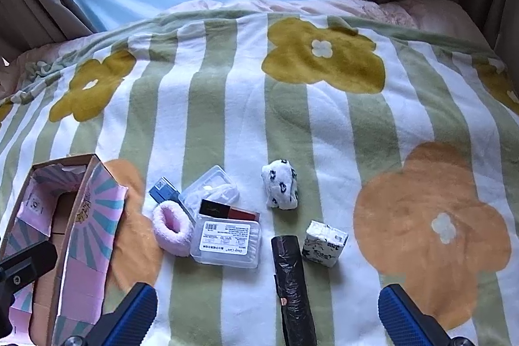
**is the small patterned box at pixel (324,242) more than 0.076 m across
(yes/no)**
no

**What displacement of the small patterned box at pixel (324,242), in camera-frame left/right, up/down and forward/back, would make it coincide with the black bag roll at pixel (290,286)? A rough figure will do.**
left: 0.04 m, then down: 0.05 m, then forward: 0.01 m

